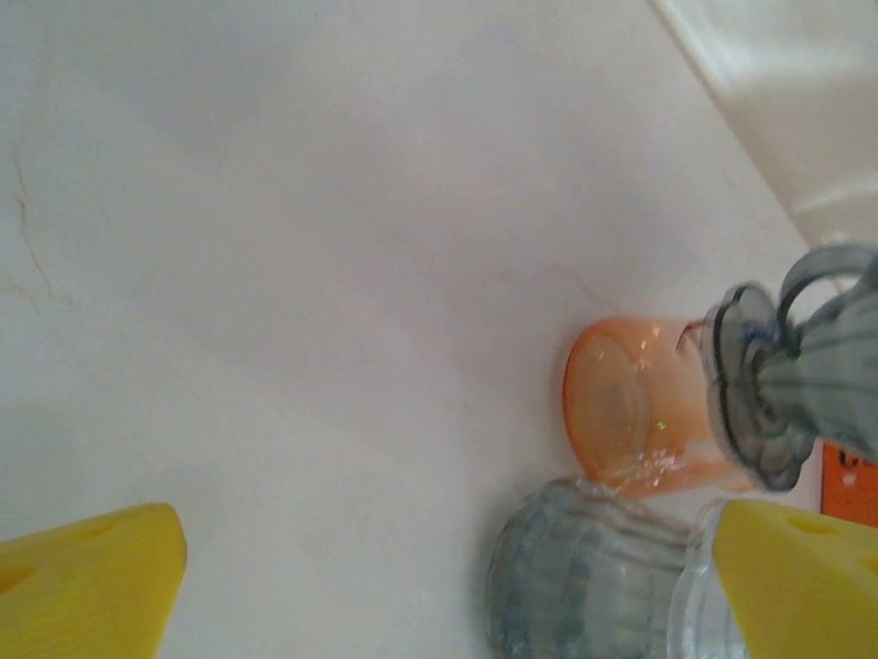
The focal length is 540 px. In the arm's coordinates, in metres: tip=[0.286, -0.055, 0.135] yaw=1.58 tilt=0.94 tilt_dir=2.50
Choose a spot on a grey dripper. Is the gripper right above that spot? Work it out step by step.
Grey dripper: pixel (793, 383)
Going straight down, the gripper lands at: (226, 498)
Error right in the image ~ 0.183 m
Error up in the image ~ 0.041 m
Image right, in the arm's axes = (cos(yaw), sin(yaw)) = (cos(1.58), sin(1.58)) = (-0.009, 1.000)
Image up, in the arm's axes = (-sin(yaw), cos(yaw)) = (-1.000, -0.009)
Move = error right * image right + error up * image up = 0.183 * (-0.009, 1.000) + 0.041 * (-1.000, -0.009) = (-0.043, 0.183) m
New position = tip + move = (0.286, -0.055) + (-0.043, 0.183) = (0.243, 0.128) m
Length of the move = sqrt((-0.043)**2 + 0.183**2) = 0.188 m
Lined up (within 0.02 m)? 0.188 >= 0.02, so no
